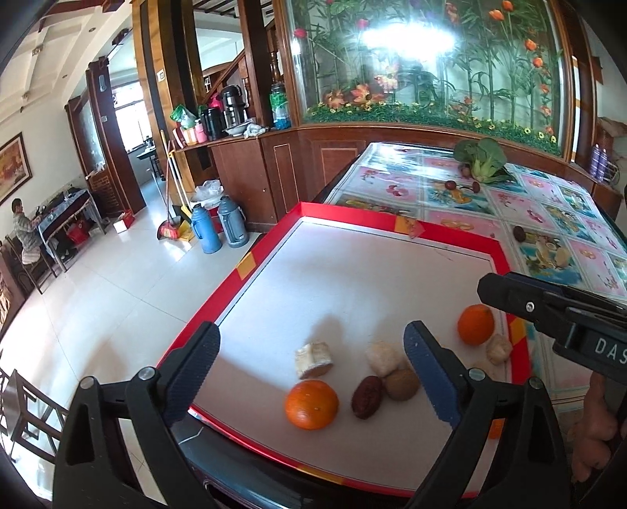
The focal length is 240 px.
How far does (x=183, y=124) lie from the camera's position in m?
1.411

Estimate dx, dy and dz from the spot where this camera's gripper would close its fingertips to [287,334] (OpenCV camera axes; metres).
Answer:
(-0.019, 0.028, 0.058)

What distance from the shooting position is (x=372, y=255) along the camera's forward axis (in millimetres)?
257

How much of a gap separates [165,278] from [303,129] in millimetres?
1364

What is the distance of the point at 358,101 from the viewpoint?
1.150m

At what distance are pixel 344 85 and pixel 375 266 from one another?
53.13 inches

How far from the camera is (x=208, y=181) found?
178.9 cm

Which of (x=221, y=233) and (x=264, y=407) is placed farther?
(x=221, y=233)

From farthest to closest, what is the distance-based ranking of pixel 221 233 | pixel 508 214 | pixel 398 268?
pixel 221 233, pixel 508 214, pixel 398 268

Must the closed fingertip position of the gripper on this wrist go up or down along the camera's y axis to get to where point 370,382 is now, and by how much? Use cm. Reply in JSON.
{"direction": "down", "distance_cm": 4.5}

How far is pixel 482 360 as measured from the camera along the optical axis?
0.476ft

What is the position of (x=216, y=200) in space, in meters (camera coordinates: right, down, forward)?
(-0.682, -0.419, 1.624)

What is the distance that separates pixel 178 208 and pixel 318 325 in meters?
2.214

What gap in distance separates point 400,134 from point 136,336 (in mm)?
1883

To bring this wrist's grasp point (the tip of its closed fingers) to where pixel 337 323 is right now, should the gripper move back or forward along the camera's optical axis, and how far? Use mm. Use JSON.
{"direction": "forward", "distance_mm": 63}

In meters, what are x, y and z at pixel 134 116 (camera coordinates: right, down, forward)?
(-3.031, -2.442, 2.760)

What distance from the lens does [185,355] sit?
0.075 m

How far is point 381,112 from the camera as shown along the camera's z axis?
1157 mm

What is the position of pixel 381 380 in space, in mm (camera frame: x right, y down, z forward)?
(47, 81, 139)

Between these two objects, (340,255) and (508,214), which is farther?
(508,214)

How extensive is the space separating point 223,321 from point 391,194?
1.090 ft

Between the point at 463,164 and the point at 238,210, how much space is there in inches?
55.25

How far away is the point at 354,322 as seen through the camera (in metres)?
0.193

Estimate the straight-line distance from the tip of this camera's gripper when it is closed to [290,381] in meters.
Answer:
0.062

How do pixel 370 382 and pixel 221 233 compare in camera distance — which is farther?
pixel 221 233

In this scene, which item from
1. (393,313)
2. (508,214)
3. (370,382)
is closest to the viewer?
(370,382)

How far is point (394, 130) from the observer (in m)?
1.123
